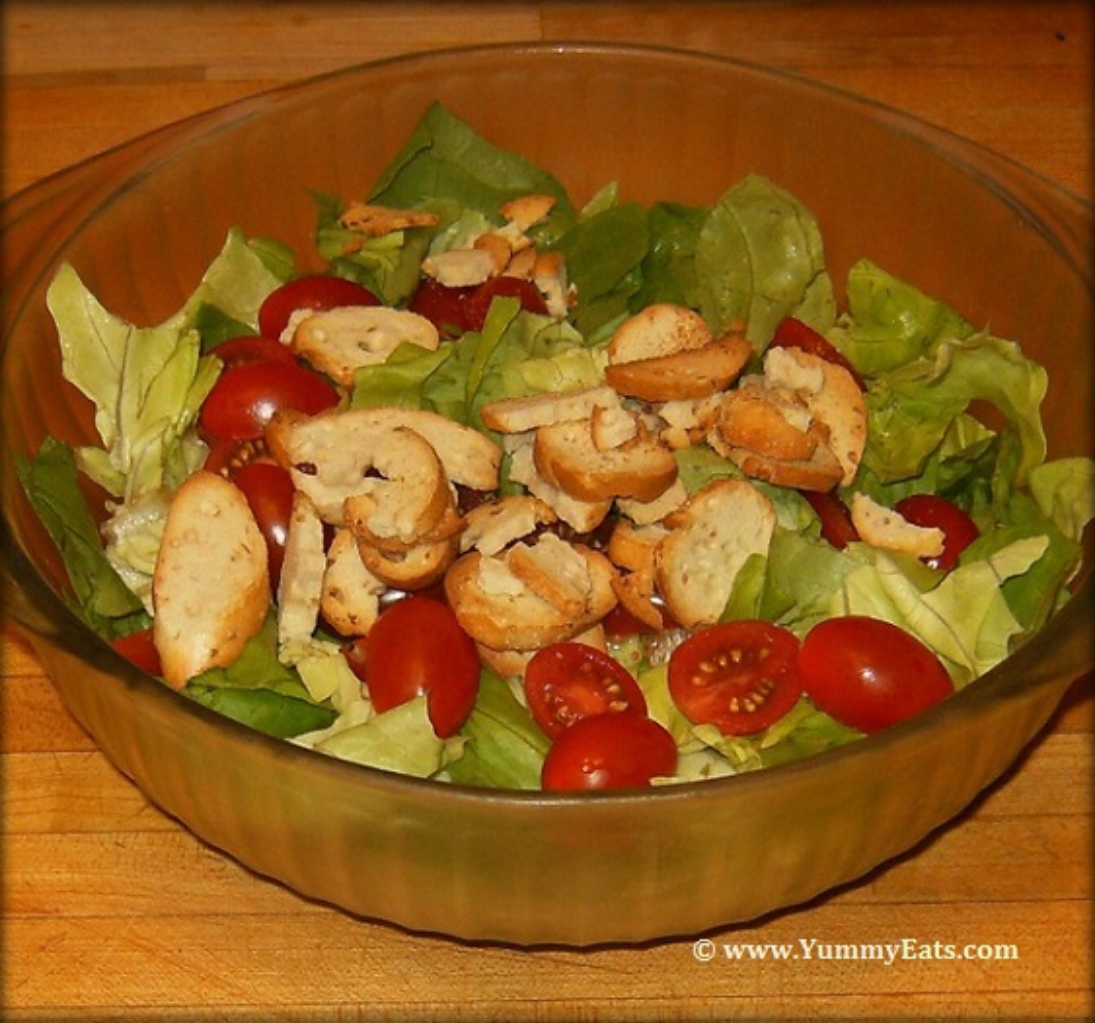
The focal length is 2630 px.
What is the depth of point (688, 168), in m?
0.646
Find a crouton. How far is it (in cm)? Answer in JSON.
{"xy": [207, 579], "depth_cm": 52.4}
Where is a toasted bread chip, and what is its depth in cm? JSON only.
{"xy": [359, 445], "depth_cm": 54.8}
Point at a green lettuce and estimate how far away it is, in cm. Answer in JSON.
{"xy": [460, 170], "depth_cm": 63.7}
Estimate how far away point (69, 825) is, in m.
0.541
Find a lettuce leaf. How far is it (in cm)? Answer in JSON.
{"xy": [133, 390], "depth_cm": 58.4}
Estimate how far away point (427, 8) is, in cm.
76.4
